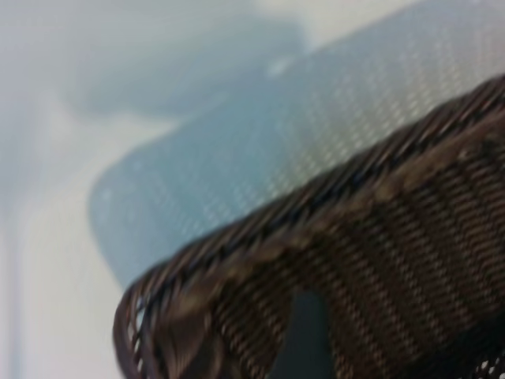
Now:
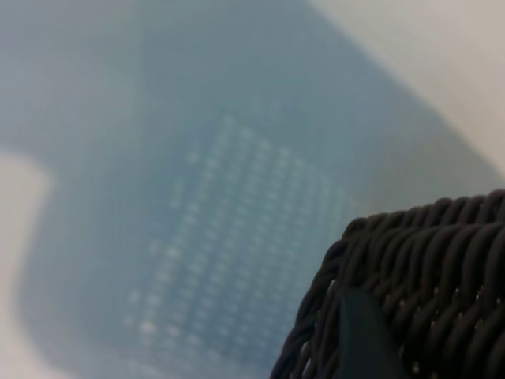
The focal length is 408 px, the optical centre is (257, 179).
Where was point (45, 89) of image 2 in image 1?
[121, 165]
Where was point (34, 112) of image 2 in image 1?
[119, 185]
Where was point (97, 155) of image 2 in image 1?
[172, 201]
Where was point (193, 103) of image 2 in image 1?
[233, 131]
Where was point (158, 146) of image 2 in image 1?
[216, 178]
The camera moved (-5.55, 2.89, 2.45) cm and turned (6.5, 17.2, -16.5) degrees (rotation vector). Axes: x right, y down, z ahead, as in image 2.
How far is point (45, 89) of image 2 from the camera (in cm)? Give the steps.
Same point in image 1: (121, 165)
Lens distortion: small
With the camera's turn undone = (121, 165) rotated by (-6.5, -17.2, 16.5) degrees = (-28, 149)
Disparity in x = -28 - 45 = -73 px
Pixels from centre = -28 - 257 = -285 px
Depth = (focal length * move right - pixels from centre * move ahead) / disparity = (408 * (-5.55) - (-285) * 2.45) / (-73) = (-2264.4 - (-698.25)) / (-73) = -1566.15 / (-73) = 21.5 cm
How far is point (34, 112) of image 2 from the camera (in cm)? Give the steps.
Same point in image 1: (119, 185)
Lens distortion: small
With the camera's turn undone = (119, 185) rotated by (-6.5, -17.2, 16.5) degrees = (-39, 170)
Disparity in x = -39 - 34 = -73 px
Pixels from centre = -39 - 257 = -296 px
Depth = (focal length * move right - pixels from centre * move ahead) / disparity = (408 * (-5.55) - (-296) * 2.45) / (-73) = (-2264.4 - (-725.2)) / (-73) = -1539.2 / (-73) = 21.1 cm
